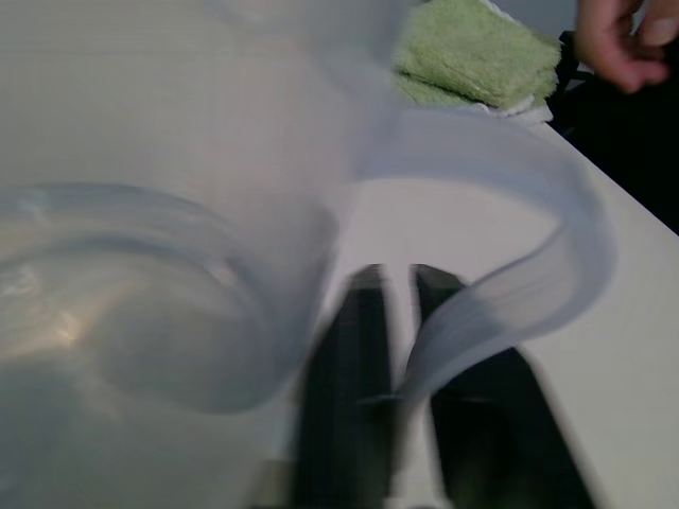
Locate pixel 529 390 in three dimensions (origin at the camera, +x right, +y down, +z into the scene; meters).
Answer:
(0.029, 0.021, 0.063)

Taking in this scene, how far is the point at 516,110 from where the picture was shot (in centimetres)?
31.6

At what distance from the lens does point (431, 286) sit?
0.250 ft

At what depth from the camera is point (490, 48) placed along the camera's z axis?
1.038ft

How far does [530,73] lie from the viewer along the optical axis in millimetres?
319

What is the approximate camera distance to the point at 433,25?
0.31 m

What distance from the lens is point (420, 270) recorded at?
0.08m

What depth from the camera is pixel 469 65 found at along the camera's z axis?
0.957ft

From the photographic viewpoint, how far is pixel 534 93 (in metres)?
0.33

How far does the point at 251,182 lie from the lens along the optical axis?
177mm
